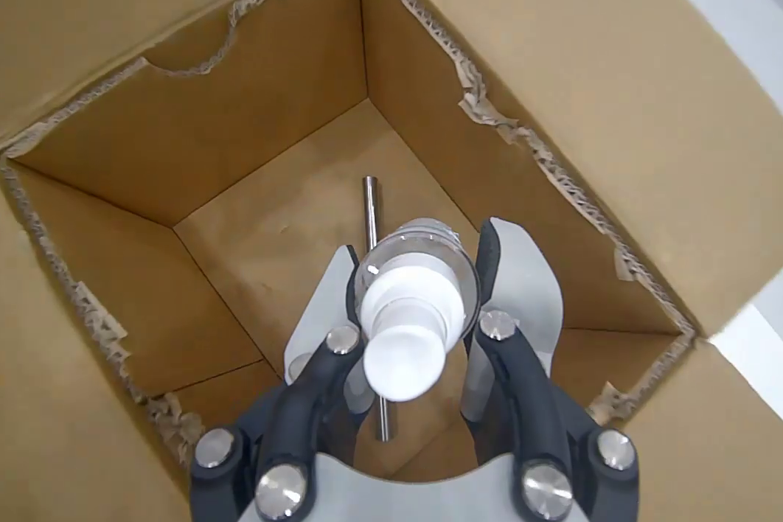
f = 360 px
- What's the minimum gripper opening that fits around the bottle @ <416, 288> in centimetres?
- 3.3 cm
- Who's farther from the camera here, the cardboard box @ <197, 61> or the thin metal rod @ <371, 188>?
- the thin metal rod
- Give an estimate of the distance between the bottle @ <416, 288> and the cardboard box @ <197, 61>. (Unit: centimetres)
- 21.3 cm
